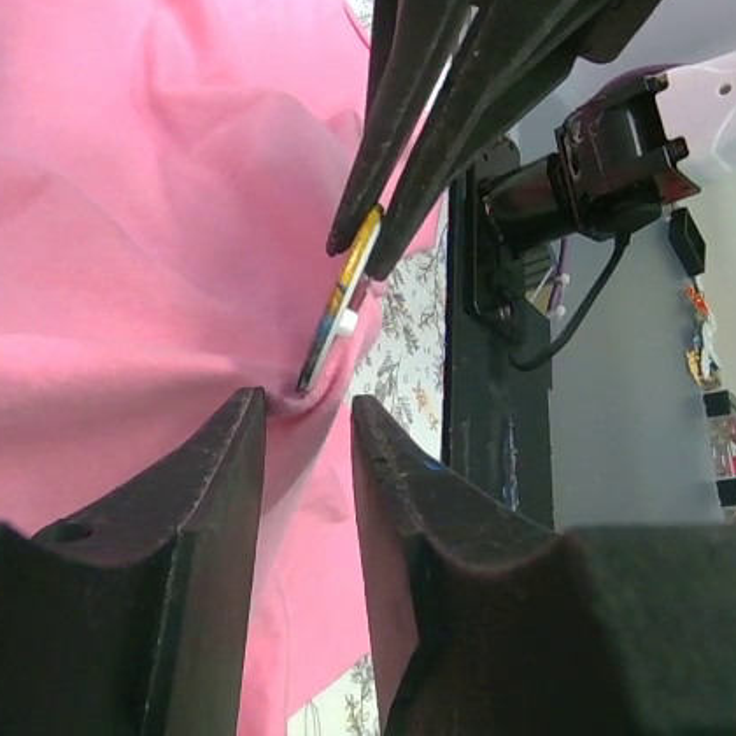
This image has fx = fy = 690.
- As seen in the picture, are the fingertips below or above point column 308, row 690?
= above
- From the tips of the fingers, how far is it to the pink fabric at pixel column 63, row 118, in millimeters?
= 200
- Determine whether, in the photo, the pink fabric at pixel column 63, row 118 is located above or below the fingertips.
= above
